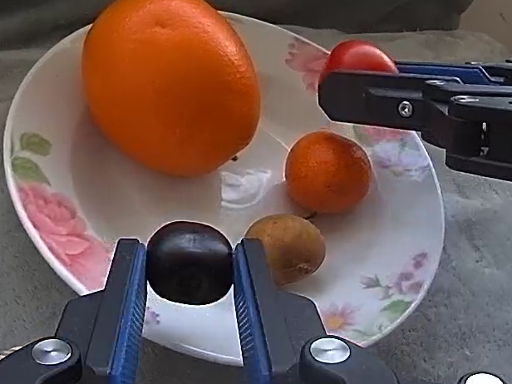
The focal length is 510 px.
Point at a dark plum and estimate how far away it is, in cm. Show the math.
Position in the image: (189, 273)
Edges: (189, 222), (189, 305)
Span in the image = 305 − 222 = 83 px
Physical span ≈ 2.1 cm
Distance = focal length × physical span / span in the image = 510 × 2.1 / 83 = 12.9 cm
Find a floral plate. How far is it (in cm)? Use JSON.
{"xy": [417, 236], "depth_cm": 19.0}
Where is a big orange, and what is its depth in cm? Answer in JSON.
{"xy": [172, 80], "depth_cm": 17.8}
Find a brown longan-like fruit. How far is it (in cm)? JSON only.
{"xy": [288, 248], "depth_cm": 17.7}
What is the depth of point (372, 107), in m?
0.164
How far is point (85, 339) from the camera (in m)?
0.086
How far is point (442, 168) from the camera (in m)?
0.267
